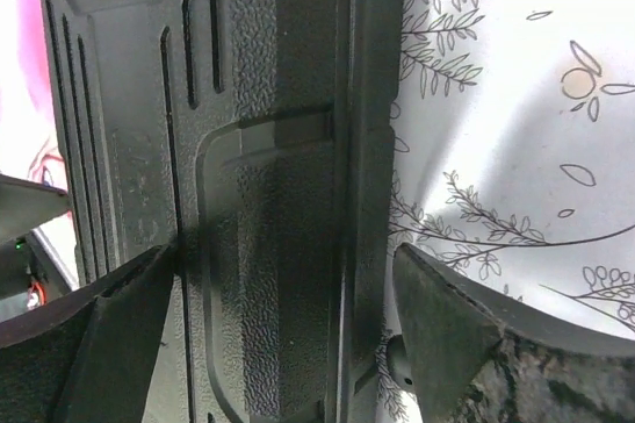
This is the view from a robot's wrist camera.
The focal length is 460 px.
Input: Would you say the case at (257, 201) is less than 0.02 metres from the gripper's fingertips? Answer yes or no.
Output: No.
